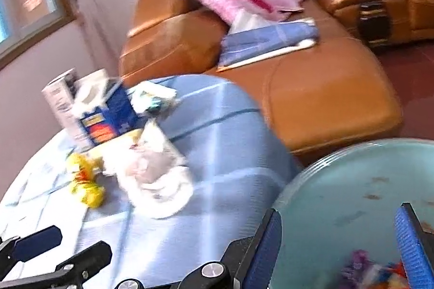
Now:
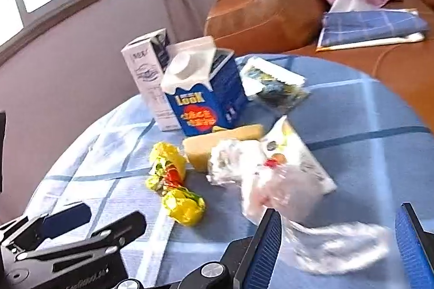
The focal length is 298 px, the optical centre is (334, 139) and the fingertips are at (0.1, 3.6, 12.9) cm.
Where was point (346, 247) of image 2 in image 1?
[178, 197]
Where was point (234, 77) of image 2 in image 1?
[124, 98]
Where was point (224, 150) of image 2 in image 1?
[111, 149]
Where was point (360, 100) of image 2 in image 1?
[212, 99]
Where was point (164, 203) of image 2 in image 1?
[78, 196]
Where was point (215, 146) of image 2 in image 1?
[106, 148]
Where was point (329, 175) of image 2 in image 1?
[182, 154]
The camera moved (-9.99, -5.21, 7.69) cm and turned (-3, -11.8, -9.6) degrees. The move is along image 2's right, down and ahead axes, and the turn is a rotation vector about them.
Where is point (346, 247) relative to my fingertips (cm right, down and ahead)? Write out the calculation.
Same point in image 1: (178, 197)
Lens distortion: too large to triangulate
Depth by eye ≈ 17.8 cm
Right of the camera ≈ 0.7 cm
Down from the camera ≈ 6.8 cm
From the fingertips = (right, down, depth) - fingertips = (0.7, 6.8, 17.8) - (0.1, 3.6, 12.9) = (0.6, 3.2, 4.9) cm
Between the fingers? no
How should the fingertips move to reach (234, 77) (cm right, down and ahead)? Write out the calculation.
Same point in image 1: (124, 98)
Lens distortion: too large to triangulate
Depth by eye ≈ 34.1 cm
Right of the camera ≈ -12.2 cm
Down from the camera ≈ -7.5 cm
From the fingertips = (right, down, depth) - fingertips = (-12.2, -7.5, 34.1) - (0.1, 3.6, 12.9) = (-12.3, -11.1, 21.2) cm
Between the fingers? no
